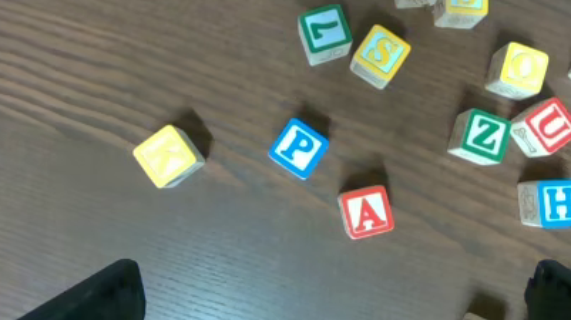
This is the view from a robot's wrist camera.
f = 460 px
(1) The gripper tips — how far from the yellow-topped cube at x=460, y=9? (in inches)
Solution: 10.6
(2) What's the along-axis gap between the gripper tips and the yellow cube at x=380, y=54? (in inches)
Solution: 9.2
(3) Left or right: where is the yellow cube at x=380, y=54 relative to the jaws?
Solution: right
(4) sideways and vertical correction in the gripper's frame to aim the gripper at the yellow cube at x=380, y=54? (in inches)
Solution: right: 1.3; down: 0.9
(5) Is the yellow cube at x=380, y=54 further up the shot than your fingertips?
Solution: yes
